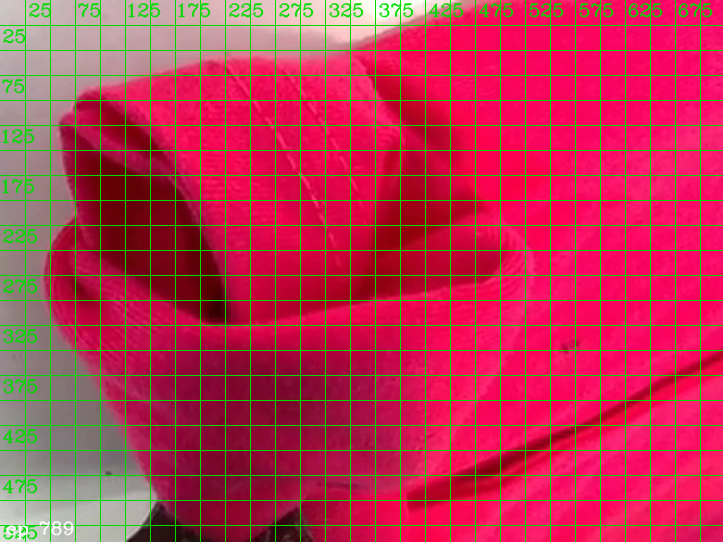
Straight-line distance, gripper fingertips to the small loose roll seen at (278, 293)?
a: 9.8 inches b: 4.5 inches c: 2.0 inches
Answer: c
